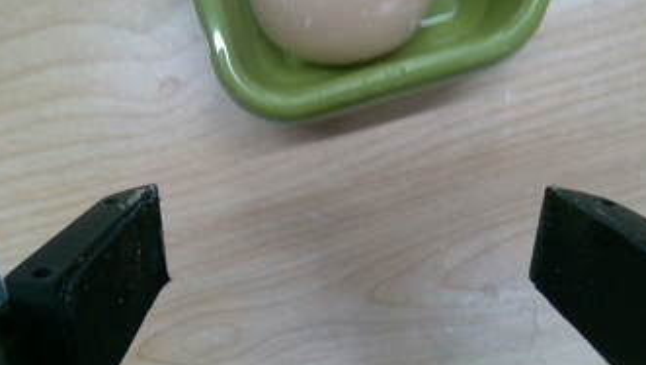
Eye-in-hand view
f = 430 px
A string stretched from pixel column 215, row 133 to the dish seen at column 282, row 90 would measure 4.5 centimetres.
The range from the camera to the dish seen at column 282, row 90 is 12.2 centimetres.
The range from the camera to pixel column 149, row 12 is 15.1 centimetres.
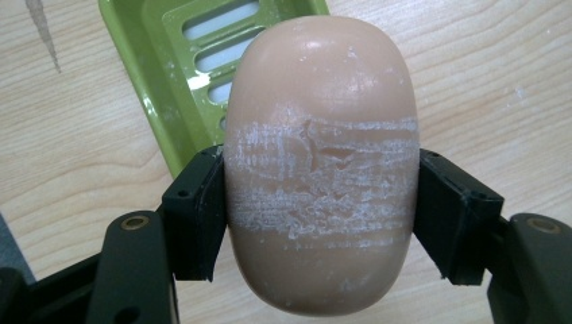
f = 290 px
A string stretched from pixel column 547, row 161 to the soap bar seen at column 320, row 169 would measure 17.4 centimetres.
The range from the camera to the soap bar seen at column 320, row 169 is 6.4 centimetres.
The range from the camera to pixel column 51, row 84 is 16.7 centimetres.
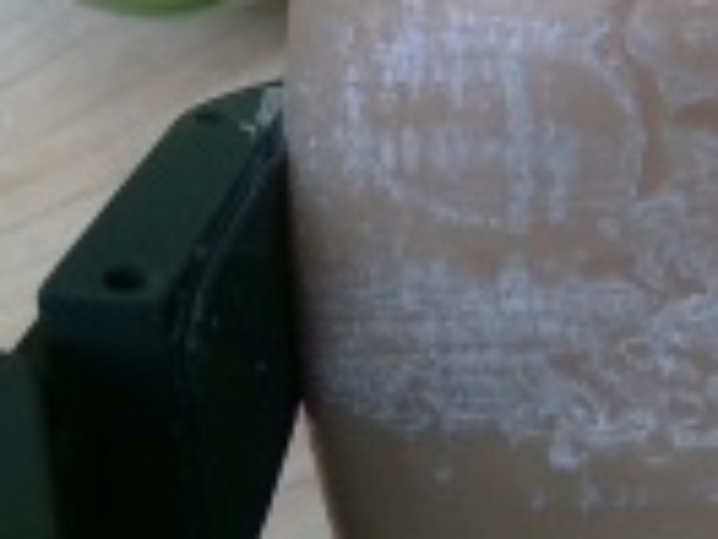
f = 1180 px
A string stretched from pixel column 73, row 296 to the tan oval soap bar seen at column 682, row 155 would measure 3.3 centimetres.
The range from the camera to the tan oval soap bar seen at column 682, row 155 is 6.2 centimetres.
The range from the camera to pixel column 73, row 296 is 6.6 centimetres.
